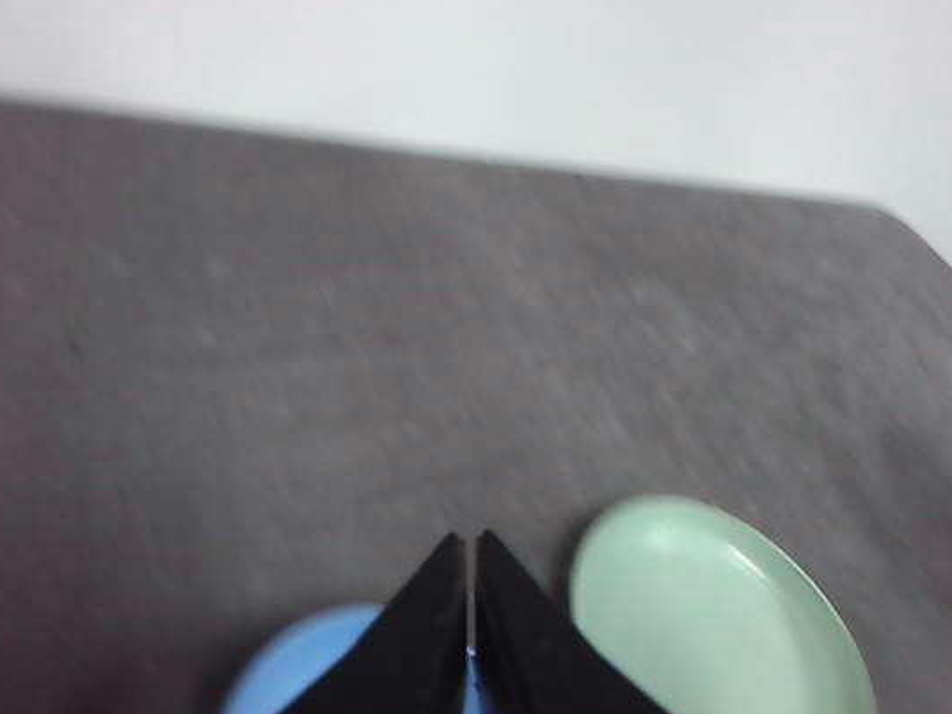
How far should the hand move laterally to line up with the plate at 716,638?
15.3 centimetres right
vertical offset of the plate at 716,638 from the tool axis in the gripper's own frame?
26.9 centimetres down
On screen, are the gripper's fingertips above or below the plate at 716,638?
above
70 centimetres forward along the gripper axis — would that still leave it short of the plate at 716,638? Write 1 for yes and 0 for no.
0
